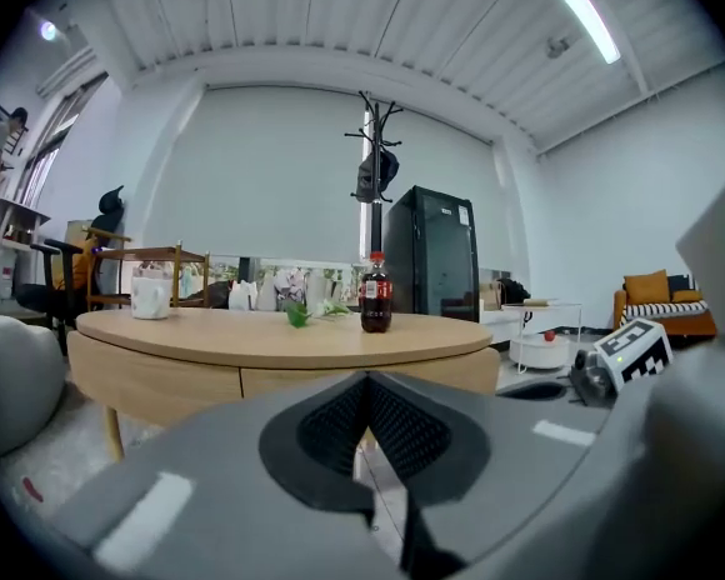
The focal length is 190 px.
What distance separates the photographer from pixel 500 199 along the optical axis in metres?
1.820

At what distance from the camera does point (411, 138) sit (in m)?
1.530

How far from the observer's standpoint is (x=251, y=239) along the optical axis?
1.188 meters

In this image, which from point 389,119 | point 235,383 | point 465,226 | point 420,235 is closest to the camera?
point 235,383

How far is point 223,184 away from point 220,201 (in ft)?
0.486

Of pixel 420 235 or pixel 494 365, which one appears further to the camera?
pixel 420 235

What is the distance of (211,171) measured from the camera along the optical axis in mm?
1097

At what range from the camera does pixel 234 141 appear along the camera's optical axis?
1135mm

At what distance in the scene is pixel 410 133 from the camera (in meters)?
1.532

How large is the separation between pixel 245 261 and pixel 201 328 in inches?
41.60

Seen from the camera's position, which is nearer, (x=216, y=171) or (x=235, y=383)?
(x=235, y=383)

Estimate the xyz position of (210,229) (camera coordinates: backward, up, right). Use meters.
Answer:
(-1.109, 0.416, -1.080)

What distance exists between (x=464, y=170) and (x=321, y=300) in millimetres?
2002

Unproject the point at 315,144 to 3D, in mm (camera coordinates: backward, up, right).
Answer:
(-1308, 1203, -404)

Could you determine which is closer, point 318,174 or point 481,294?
point 318,174

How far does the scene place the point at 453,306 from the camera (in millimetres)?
843

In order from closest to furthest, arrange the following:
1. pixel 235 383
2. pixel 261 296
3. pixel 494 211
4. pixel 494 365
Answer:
pixel 235 383 → pixel 494 365 → pixel 261 296 → pixel 494 211

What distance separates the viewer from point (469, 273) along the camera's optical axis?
87.8 centimetres

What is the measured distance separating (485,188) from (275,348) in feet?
8.168

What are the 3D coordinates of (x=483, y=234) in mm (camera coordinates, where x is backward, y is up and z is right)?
(-1690, 572, 1245)

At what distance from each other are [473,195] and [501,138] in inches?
47.22

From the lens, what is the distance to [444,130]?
1655 mm

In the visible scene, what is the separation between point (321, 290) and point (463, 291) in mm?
783
